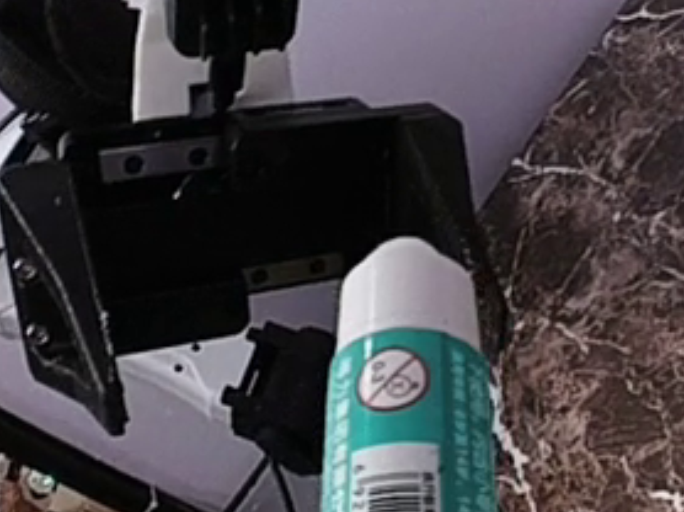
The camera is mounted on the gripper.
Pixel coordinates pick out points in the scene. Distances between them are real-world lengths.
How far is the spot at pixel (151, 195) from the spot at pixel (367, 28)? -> 0.502 metres
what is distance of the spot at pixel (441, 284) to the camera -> 0.122 metres
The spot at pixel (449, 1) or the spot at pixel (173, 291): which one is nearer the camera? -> the spot at pixel (173, 291)
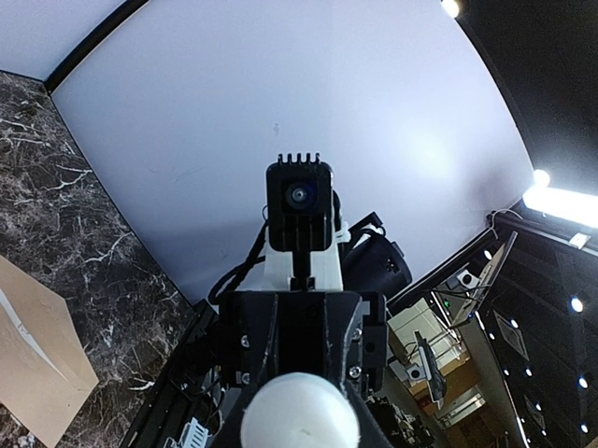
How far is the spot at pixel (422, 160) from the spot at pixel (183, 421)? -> 0.748 metres
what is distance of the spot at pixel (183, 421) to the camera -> 0.067 metres
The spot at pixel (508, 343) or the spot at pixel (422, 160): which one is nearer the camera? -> the spot at pixel (422, 160)
